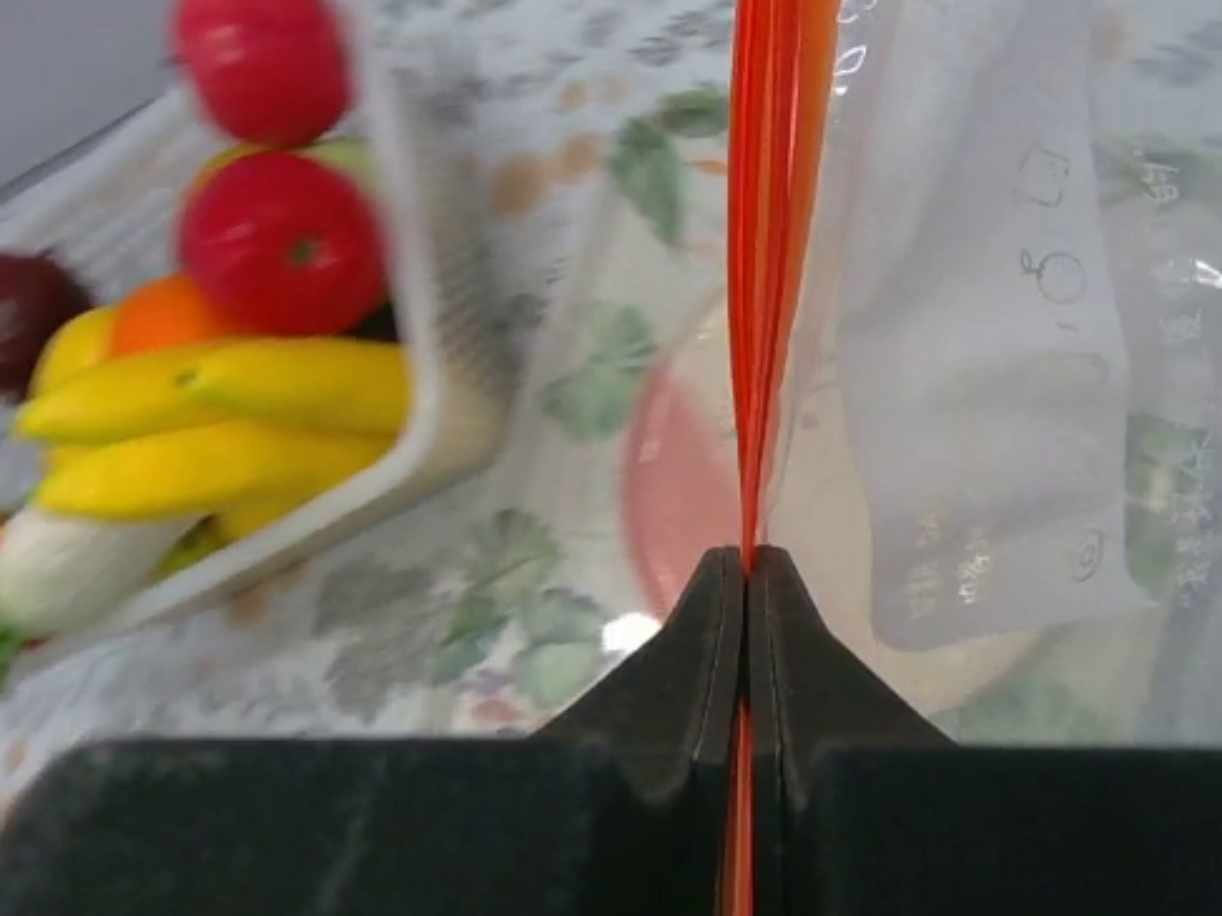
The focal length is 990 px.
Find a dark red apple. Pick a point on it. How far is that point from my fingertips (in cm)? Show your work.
Where the fingertips would meet: at (749, 567), depth ≈ 14.9 cm
Dark red apple: at (259, 41), depth ≈ 42.0 cm
Forward = object depth − fingertip depth = 42.0 − 14.9 = 27.1 cm
Right of the fingertips ≈ -21.4 cm
Down from the fingertips ≈ -19.1 cm
Straight-line distance = √(forward² + right² + down²) = √(27.1² + (-21.4)² + (-19.1)²) = 39.5 cm
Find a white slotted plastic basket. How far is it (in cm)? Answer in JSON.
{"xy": [109, 214], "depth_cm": 55.7}
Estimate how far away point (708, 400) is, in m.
0.440
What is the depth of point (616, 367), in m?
0.477
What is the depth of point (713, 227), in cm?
46.9
